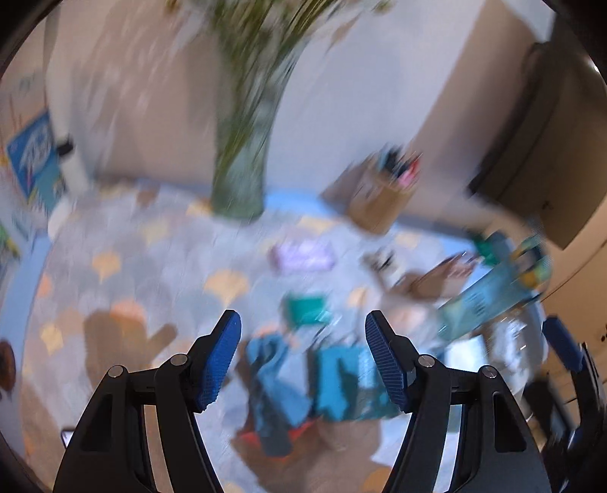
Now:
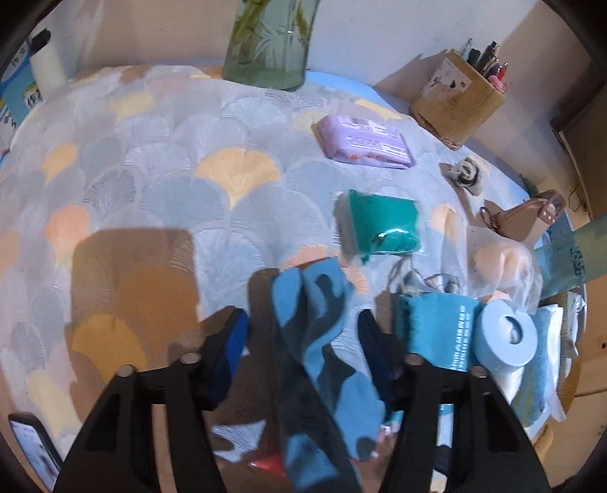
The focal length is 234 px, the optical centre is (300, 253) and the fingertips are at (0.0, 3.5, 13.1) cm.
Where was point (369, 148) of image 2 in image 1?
[301, 263]
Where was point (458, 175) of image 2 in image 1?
[372, 263]
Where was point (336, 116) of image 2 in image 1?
[282, 243]
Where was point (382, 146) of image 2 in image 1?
[310, 260]
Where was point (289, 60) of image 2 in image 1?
[252, 195]
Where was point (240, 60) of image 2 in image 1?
[221, 197]
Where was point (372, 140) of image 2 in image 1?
[304, 256]
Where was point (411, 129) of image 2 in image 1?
[340, 233]
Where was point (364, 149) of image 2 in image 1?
[298, 264]
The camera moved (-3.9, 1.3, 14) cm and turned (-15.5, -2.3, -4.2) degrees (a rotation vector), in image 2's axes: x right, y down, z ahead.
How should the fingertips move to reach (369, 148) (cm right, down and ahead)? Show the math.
Match in image 1: (301, 263)
Lens distortion: too large to triangulate
Estimated depth ≈ 16.4 cm
Right of the camera ≈ 5.3 cm
Down from the camera ≈ -8.2 cm
Offset = (right, down, depth) − fingertips = (5.3, -8.2, 16.4) − (0.0, 3.5, 13.1) = (5.3, -11.7, 3.3) cm
Between the fingers? no
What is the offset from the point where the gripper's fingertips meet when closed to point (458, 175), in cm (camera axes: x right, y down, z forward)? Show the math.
Match in image 1: (372, 263)
Lens distortion: too large to triangulate
Estimated depth ≈ 19.6 cm
Right of the camera ≈ 16.6 cm
Down from the camera ≈ -8.2 cm
Offset = (right, down, depth) − fingertips = (16.6, -8.2, 19.6) − (0.0, 3.5, 13.1) = (16.6, -11.7, 6.5) cm
Between the fingers? no
